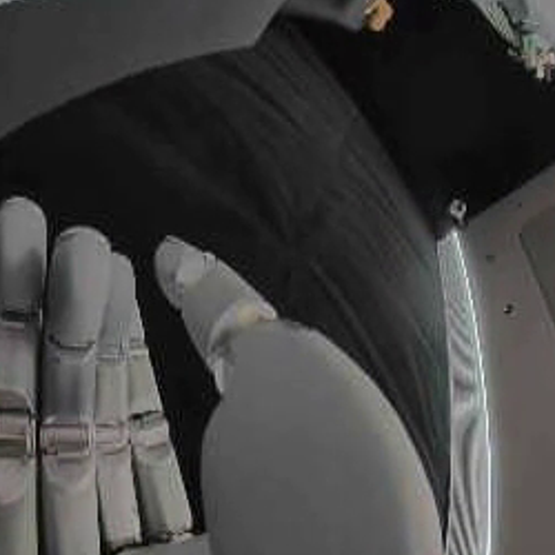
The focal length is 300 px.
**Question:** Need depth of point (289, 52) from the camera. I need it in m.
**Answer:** 1.777 meters

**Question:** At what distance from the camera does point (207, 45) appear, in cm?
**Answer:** 51.9 centimeters

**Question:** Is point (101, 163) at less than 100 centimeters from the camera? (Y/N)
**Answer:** Y

